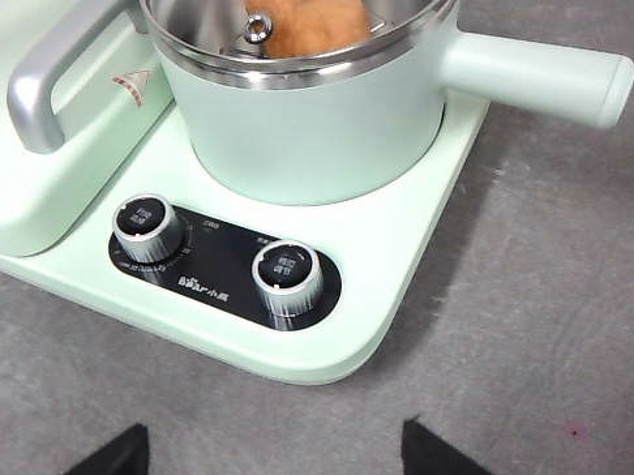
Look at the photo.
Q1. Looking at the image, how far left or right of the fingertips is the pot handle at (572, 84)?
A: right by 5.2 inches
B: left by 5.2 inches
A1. A

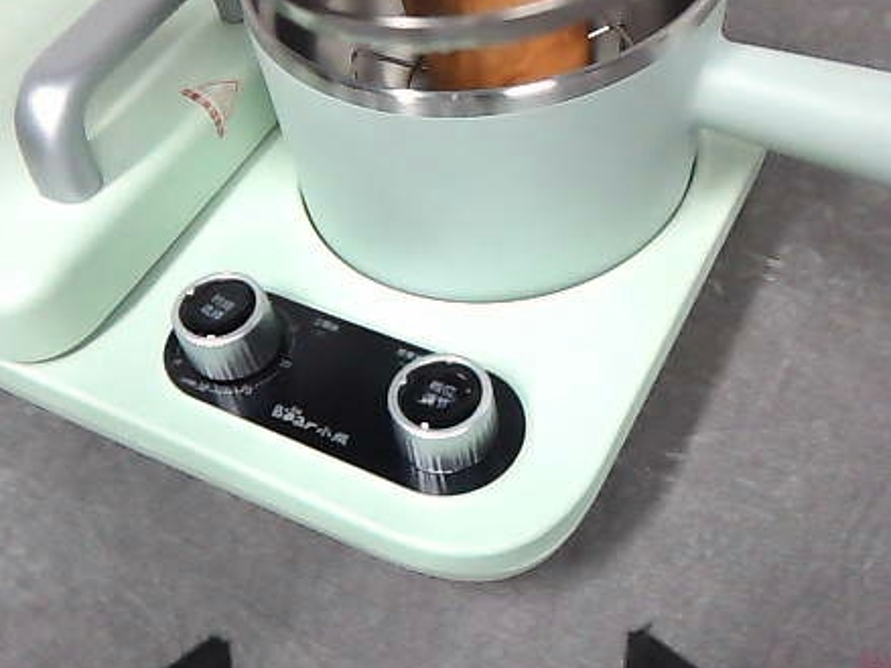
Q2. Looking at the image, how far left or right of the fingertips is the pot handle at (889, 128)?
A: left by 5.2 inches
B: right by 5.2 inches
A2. B

